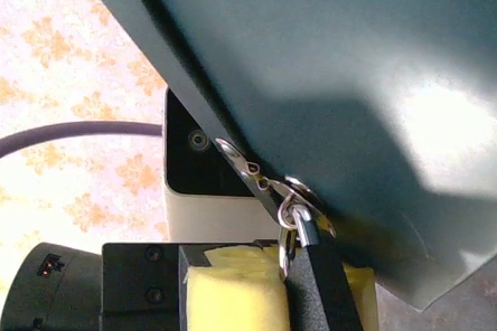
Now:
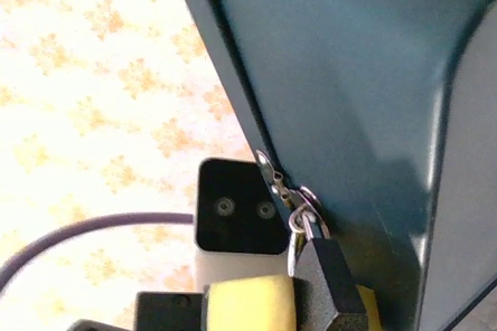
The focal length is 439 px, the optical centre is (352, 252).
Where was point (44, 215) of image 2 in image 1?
out of view
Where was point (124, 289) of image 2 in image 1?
[73, 178]
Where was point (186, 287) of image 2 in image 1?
[141, 178]
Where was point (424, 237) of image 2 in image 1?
moved
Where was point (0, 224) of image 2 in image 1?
out of view
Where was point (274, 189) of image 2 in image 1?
moved
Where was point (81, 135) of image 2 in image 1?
out of view
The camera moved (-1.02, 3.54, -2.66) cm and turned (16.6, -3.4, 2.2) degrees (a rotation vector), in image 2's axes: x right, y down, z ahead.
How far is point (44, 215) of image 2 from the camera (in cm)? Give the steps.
Match in image 1: out of view, so can't triangulate
Depth by eye ≈ 62.9 cm
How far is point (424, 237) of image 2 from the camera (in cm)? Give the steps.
Match in image 1: it moved, so can't triangulate
Depth by eye ≈ 9.0 cm
